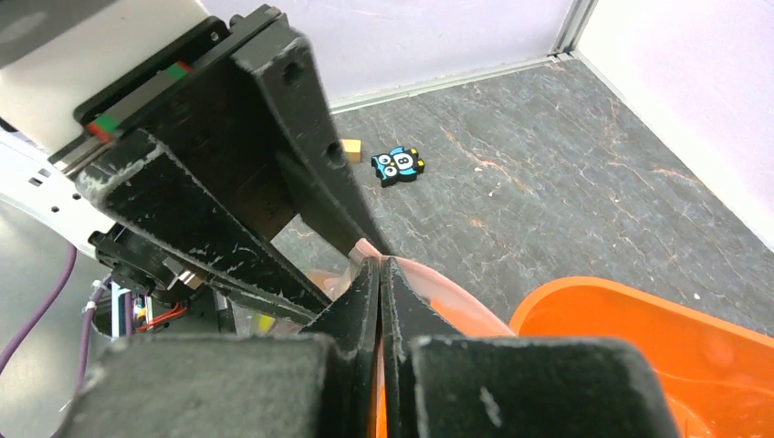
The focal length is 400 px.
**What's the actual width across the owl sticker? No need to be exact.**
~67mm

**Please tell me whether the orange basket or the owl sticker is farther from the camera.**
the owl sticker

